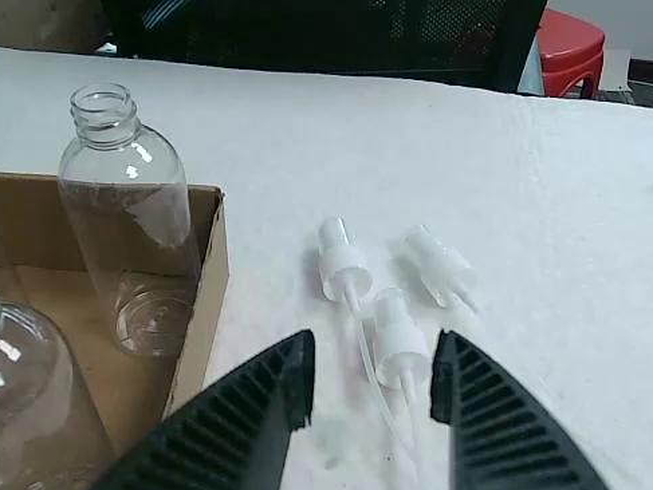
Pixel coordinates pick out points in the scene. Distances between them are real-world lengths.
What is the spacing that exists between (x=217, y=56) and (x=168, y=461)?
1.828 feet

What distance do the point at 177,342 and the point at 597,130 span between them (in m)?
0.317

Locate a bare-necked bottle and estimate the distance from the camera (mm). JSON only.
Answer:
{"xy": [128, 214], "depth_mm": 207}

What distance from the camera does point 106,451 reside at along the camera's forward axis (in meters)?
0.209

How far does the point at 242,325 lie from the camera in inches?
10.90

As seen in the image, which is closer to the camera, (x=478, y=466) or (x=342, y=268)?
(x=478, y=466)

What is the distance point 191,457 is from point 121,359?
0.176 m

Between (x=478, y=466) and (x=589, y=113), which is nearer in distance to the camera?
(x=478, y=466)

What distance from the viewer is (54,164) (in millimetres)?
371

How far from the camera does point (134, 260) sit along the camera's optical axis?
224mm

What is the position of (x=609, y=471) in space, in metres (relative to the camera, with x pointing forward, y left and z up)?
(0.229, -0.107, -0.086)

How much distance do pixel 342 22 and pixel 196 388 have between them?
0.424 m

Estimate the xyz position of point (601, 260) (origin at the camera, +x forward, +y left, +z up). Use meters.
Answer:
(0.320, -0.144, -0.008)

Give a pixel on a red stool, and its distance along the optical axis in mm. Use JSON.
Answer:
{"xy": [570, 40], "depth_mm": 1024}

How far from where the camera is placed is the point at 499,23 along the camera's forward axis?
0.534 metres

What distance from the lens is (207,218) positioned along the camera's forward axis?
25.8 centimetres

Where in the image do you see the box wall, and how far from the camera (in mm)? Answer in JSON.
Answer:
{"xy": [208, 309], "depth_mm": 249}

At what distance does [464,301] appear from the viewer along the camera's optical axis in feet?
0.961

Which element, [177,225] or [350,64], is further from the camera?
[350,64]

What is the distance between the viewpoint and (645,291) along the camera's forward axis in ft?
0.995
